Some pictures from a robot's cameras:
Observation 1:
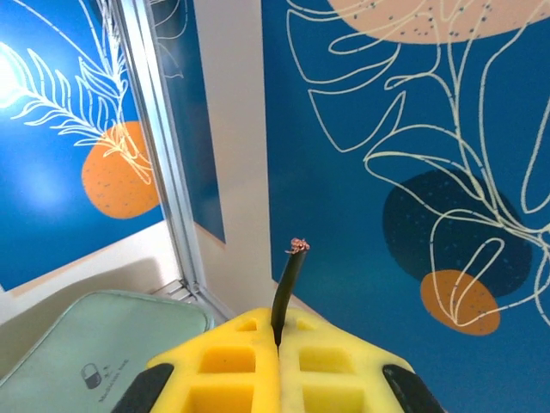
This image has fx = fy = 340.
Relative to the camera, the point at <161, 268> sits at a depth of 65.9 cm.
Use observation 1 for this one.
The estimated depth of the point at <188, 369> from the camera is 6.3 cm.
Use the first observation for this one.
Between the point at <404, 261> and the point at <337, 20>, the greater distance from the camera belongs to the point at <404, 261>.
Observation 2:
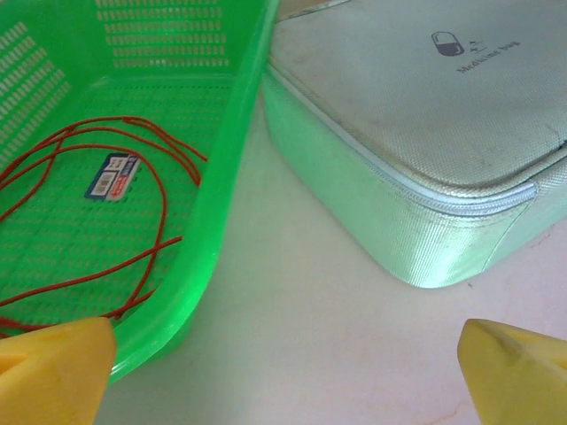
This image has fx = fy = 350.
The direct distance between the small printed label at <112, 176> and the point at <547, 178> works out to 30.6 cm.
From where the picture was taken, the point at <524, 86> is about 20.9 cm away.
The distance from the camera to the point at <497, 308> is 21.6 cm.
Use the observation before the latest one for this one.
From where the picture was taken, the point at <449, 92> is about 21.7 cm away.
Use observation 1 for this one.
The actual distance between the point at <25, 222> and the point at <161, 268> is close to 25.2 cm.
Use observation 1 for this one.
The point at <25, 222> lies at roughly 46.5 cm from the camera.
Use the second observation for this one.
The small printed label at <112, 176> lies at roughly 30.1 cm from the camera.
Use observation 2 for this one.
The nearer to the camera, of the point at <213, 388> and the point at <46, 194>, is the point at <213, 388>.
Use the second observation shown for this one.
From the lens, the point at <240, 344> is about 21.1 cm away.
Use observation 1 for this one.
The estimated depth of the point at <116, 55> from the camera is 46.4 cm.
